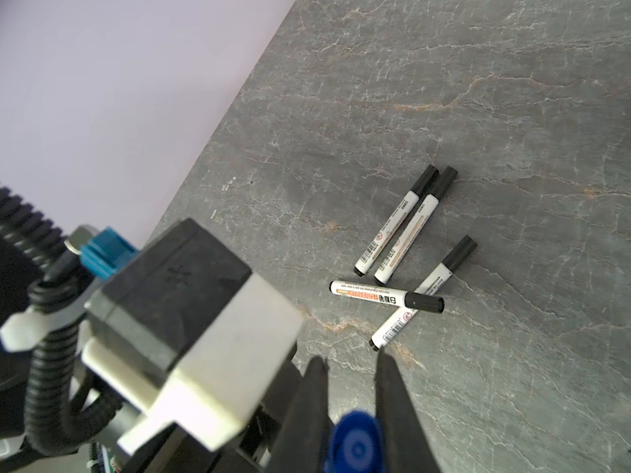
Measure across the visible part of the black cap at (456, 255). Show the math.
Actual size ≈ 3.3 cm
Edges: (447, 267), (471, 239)
Size in the image = sqrt((471 - 447)^2 + (267 - 239)^2) = 37 px
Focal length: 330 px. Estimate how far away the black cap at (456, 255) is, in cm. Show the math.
Depth = focal length * actual size / size in the image = 330 * 3.3 / 37 = 29.4 cm
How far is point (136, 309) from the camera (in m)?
0.074
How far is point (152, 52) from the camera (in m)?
0.615
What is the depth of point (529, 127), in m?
0.325
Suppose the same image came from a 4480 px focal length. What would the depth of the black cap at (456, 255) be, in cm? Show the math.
Depth = focal length * actual size / size in the image = 4480 * 3.3 / 37 = 399.6 cm
